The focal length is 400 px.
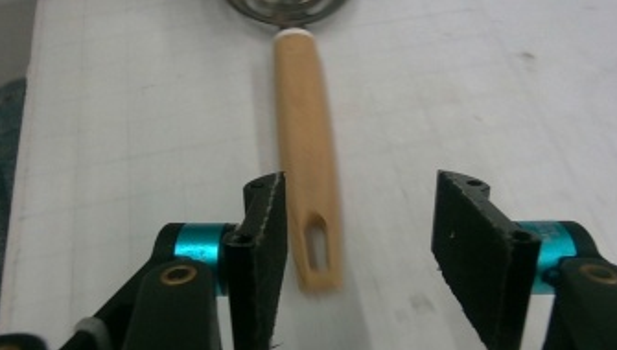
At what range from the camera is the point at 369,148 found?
188 mm

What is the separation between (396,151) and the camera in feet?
0.612

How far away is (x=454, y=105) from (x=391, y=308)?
0.343ft

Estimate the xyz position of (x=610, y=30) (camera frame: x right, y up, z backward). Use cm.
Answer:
(16.7, 8.0, -21.8)

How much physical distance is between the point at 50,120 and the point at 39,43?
0.055 m

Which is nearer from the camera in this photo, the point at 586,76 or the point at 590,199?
the point at 590,199

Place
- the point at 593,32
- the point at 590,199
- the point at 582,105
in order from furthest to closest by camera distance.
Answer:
the point at 593,32
the point at 582,105
the point at 590,199

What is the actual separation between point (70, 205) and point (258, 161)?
8.5 cm

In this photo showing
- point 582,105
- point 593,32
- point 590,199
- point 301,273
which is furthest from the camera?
point 593,32

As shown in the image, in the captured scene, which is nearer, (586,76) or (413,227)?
(413,227)

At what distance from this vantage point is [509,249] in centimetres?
6.9

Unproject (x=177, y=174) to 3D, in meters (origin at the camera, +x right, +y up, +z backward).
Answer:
(-0.060, 0.000, -0.185)

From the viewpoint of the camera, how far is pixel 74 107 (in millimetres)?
204

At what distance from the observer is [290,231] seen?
0.525 feet

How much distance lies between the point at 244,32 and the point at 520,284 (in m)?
0.197

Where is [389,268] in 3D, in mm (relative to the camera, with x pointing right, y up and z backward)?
(33, -38, -162)

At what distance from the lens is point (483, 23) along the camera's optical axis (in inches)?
8.78

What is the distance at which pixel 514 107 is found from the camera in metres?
0.196

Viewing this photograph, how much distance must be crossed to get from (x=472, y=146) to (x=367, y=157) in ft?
0.165

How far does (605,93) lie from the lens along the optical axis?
19.9cm

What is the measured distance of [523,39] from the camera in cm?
21.7

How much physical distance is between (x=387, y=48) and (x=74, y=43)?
170 millimetres

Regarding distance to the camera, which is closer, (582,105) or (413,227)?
(413,227)
